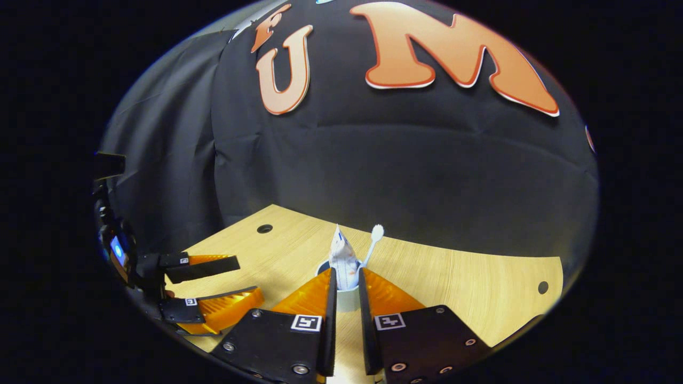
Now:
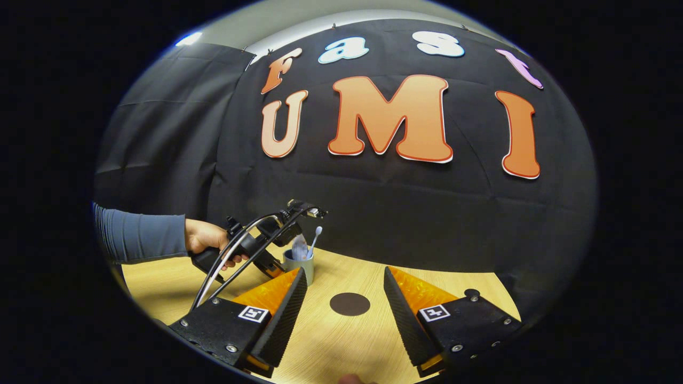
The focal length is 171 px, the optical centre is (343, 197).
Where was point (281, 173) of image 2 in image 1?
[296, 131]
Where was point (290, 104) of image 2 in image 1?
[289, 45]
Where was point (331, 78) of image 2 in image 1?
[341, 8]
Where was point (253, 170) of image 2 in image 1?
[261, 137]
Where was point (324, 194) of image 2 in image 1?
[368, 152]
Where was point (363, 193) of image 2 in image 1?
[440, 150]
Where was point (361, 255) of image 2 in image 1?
[430, 242]
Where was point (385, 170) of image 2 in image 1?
[478, 113]
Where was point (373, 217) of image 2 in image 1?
[455, 190]
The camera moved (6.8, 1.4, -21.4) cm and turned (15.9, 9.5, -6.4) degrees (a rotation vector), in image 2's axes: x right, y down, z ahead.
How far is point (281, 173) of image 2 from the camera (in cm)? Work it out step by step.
Same point in image 1: (296, 131)
Lens distortion: too large to triangulate
Estimated depth ≈ 65.2 cm
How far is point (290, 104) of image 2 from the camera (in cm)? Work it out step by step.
Same point in image 1: (289, 45)
Lens distortion: too large to triangulate
Estimated depth ≈ 56.2 cm
